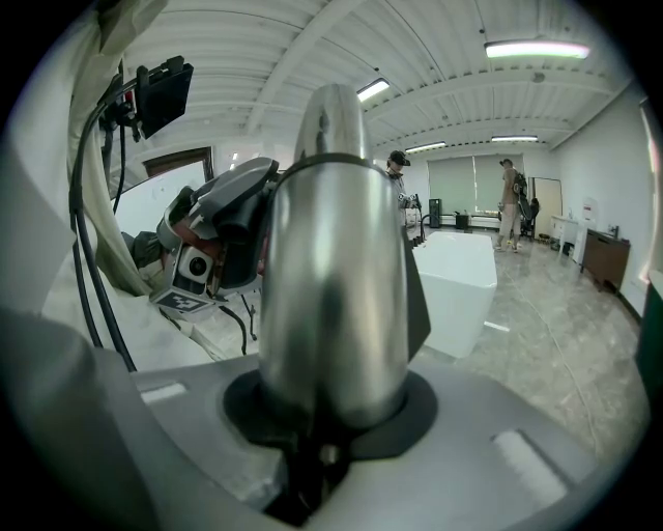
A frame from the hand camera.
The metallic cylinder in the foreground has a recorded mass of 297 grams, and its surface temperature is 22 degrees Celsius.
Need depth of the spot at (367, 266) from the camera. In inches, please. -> 2.4 inches from the camera.
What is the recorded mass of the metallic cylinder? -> The recorded mass of the metallic cylinder is 297 grams.
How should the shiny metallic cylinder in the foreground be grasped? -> Firmly around its sides, keeping it upright.
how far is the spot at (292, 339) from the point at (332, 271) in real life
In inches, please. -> Roughly 1.3 inches in a straight line.
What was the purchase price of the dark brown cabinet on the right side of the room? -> The price of the cabinet cannot be determined from the photo.
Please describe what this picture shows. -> A wide-angle view shows a shiny metallic cylinder held close to the camera in a bright white room, with robotic equipment on the left, a long white table-like object beyond it, and two people standing in the background.
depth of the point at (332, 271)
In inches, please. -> Maybe 2.4 inches.
